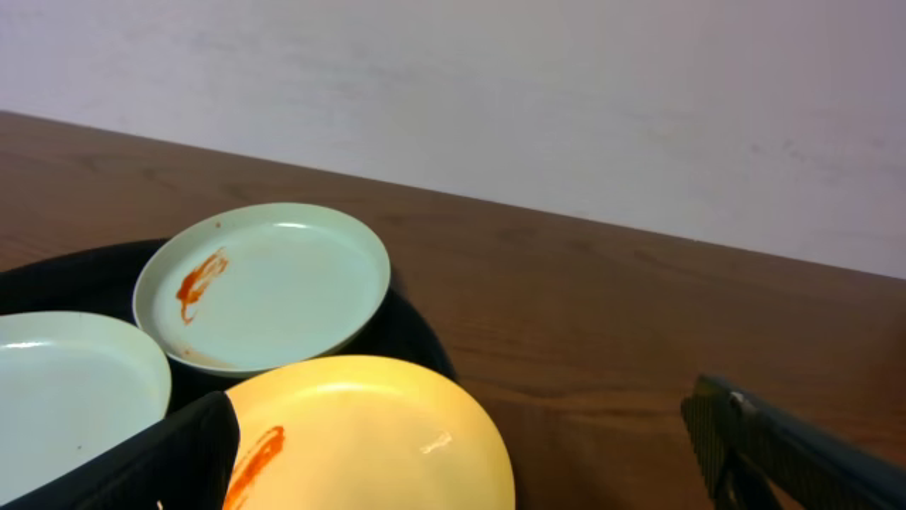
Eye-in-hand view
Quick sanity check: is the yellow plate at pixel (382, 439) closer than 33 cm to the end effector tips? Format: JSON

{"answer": true}

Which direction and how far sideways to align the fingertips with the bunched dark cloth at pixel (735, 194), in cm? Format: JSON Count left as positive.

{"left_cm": null}

